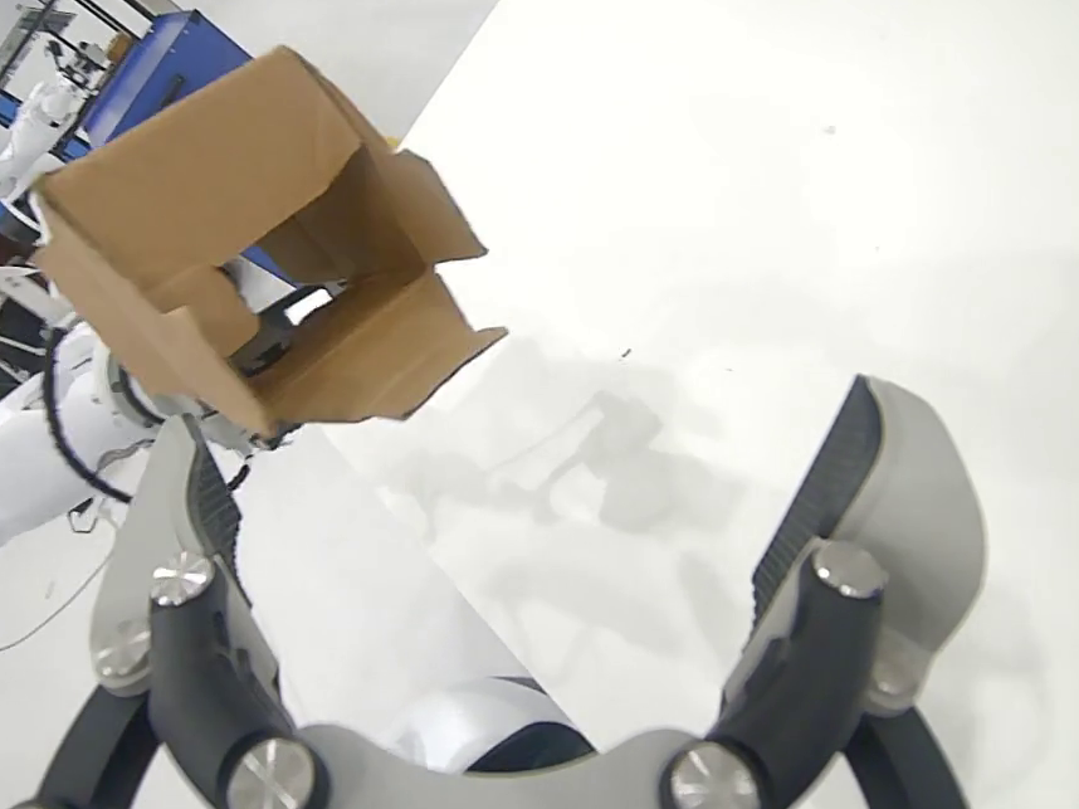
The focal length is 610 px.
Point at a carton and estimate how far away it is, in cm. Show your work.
Pixel: (219, 159)
Opposite edges: (169, 107), (365, 421)
Size in the image = sqrt((365 - 169)**2 + (421 - 107)**2) = 370 px
True size ~ 9.7 cm
Distance from the camera = focal length * true size / size in the image = 610 * 9.7 / 370 = 16.0 cm
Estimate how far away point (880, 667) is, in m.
0.07
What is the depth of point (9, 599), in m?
2.67
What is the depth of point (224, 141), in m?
0.15
